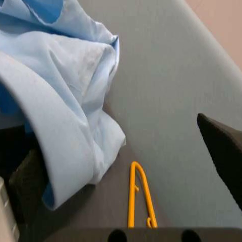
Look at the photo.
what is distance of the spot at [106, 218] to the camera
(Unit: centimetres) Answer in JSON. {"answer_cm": 23.3}
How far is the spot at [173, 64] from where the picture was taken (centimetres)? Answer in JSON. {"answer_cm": 52.1}
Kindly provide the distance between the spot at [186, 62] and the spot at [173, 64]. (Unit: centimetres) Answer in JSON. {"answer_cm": 3.7}
